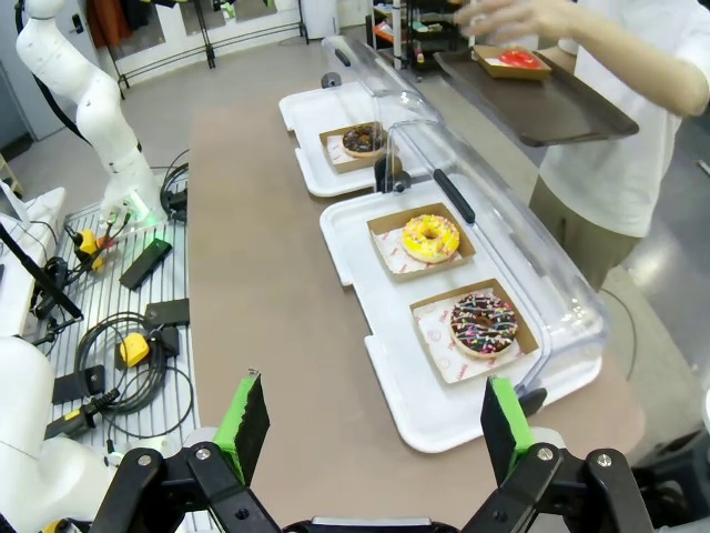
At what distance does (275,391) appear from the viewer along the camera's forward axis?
53.2 centimetres

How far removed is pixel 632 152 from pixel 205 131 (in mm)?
1010

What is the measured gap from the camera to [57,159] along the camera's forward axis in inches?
110.90

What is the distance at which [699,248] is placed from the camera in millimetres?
1721

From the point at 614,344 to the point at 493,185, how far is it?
4.619 feet

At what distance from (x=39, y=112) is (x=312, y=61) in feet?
9.567

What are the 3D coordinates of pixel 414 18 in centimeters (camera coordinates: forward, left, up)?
(274.4, -46.9, 206.1)

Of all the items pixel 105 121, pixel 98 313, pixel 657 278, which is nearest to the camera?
pixel 105 121

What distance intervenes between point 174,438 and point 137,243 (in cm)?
55.0

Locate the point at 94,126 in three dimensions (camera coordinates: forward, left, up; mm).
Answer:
(738, 596, 342)

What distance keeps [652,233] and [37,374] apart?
99.42 inches

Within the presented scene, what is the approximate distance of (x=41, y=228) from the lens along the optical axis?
36.85 inches

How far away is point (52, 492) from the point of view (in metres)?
0.310

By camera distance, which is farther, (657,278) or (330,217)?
(657,278)

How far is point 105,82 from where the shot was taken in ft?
2.462

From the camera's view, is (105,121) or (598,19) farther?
(105,121)

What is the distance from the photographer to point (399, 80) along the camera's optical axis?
74.4 cm

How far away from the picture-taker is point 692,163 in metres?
2.214

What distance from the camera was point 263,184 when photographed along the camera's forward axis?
813 mm

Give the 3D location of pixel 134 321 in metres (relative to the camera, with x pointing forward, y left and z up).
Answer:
(0.767, 0.471, -0.097)

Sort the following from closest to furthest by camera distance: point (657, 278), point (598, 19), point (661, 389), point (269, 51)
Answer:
point (598, 19) → point (661, 389) → point (657, 278) → point (269, 51)

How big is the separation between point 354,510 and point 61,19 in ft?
14.160

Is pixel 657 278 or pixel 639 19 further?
pixel 657 278
